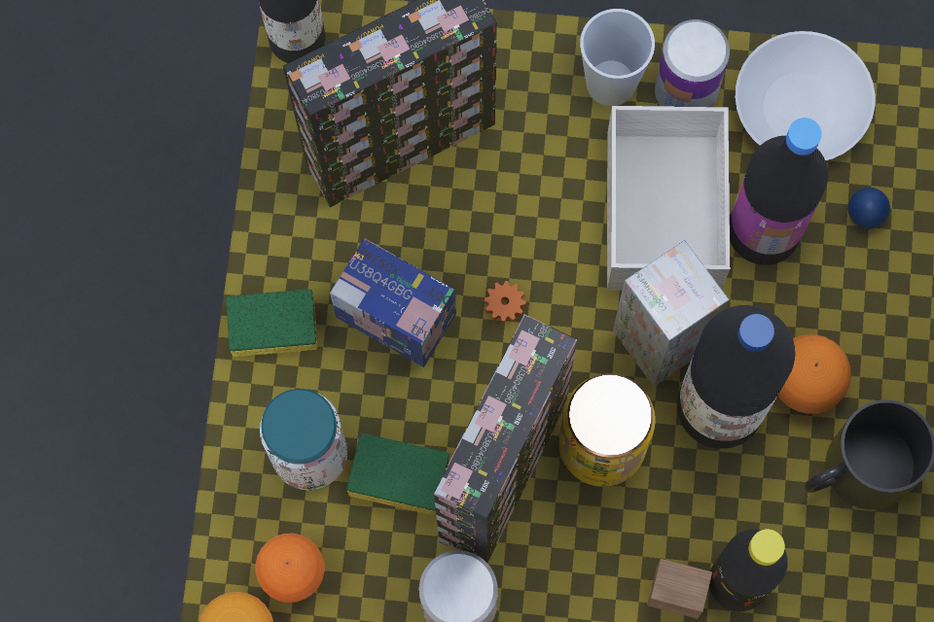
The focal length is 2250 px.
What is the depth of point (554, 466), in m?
2.257
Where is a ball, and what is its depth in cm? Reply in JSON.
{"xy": [869, 208], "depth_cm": 228.0}
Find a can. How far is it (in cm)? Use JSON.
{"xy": [692, 65], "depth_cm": 223.4}
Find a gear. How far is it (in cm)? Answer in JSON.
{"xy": [508, 295], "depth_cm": 229.0}
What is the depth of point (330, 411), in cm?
212.8
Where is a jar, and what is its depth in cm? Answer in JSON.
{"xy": [606, 430], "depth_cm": 211.9}
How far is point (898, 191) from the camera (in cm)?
232.7
